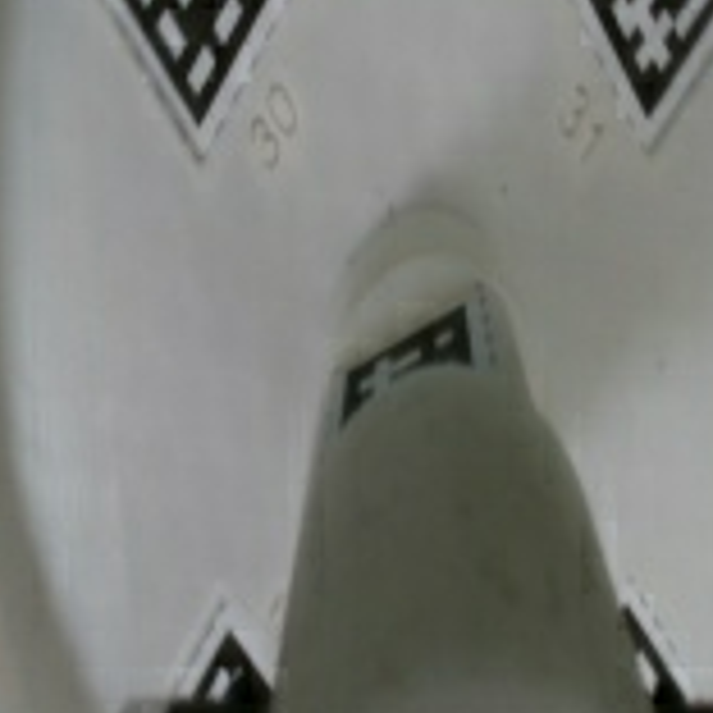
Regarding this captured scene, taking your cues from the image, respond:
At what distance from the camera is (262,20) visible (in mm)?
139

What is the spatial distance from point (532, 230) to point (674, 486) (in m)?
0.045

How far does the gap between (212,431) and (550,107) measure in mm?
78

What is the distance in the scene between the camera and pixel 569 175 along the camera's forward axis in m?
0.141

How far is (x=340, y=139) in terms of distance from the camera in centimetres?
14.2

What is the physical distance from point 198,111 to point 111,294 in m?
0.028

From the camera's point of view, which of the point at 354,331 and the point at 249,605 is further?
the point at 249,605

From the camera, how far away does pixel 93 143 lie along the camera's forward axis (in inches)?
5.66

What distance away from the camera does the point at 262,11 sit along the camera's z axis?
0.139 m

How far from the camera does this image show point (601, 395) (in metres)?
0.148

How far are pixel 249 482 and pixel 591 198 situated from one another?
78 millimetres

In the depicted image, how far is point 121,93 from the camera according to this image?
0.142 m

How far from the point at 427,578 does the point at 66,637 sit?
0.375ft

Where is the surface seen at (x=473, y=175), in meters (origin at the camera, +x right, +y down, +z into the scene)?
(0.023, -0.020, 0.142)

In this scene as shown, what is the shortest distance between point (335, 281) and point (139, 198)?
0.039 metres

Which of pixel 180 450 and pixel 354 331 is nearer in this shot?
pixel 354 331

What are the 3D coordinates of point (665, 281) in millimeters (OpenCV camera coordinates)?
(63, -9, 144)

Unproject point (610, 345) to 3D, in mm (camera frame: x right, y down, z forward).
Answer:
(53, -1, 147)

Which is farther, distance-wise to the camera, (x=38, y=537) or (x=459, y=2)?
(x=38, y=537)

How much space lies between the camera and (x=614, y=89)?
13.8 centimetres

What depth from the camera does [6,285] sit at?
0.148 m
